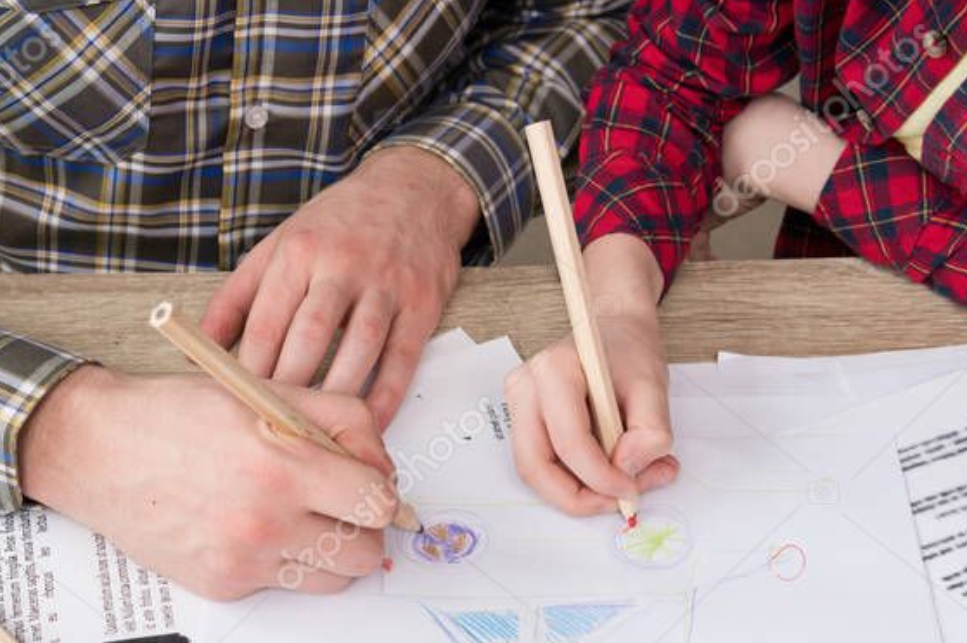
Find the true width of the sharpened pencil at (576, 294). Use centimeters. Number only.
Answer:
0.8
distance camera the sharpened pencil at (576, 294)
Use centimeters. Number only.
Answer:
68.8
